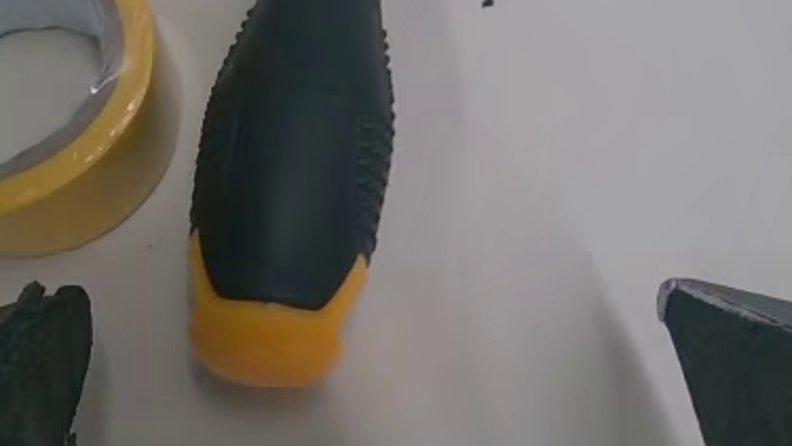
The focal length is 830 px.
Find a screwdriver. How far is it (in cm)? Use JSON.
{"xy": [300, 121], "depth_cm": 9.7}
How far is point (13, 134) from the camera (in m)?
0.119
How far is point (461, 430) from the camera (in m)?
0.107
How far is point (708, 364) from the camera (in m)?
0.089
